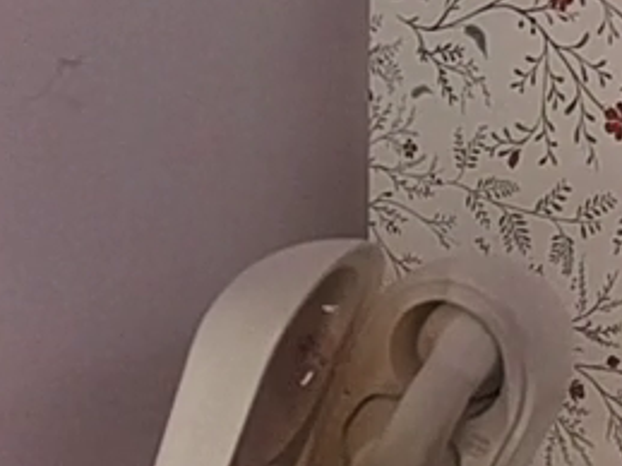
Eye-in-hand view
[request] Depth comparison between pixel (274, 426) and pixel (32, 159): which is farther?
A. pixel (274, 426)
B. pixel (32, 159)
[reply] B. pixel (32, 159)
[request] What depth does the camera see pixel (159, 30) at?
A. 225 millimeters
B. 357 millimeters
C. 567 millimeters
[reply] C. 567 millimeters
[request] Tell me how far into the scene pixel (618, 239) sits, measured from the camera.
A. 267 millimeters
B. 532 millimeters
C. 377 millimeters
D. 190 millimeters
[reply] C. 377 millimeters
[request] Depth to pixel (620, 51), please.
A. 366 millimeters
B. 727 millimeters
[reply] A. 366 millimeters
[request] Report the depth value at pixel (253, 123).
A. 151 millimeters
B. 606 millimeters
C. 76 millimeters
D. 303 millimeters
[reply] B. 606 millimeters
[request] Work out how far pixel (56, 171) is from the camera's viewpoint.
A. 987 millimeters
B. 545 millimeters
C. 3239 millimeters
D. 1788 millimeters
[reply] B. 545 millimeters
